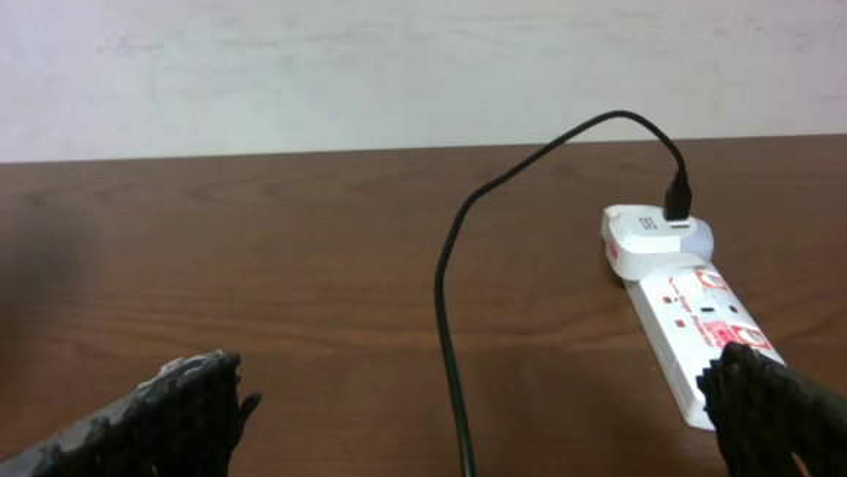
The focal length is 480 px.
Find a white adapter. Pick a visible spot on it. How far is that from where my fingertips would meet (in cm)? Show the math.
Where the fingertips would meet: pixel (462, 395), depth ≈ 9.5 cm
White adapter: pixel (694, 316), depth ≈ 29.7 cm
Forward = object depth − fingertip depth = 29.7 − 9.5 = 20.2 cm
Right of the fingertips ≈ 14.5 cm
Down from the fingertips ≈ 2.5 cm
Distance = √(forward² + right² + down²) = √(20.2² + 14.5² + 2.5²) = 25.0 cm
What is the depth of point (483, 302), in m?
0.357
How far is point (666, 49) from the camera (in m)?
0.549
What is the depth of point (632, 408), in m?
0.270
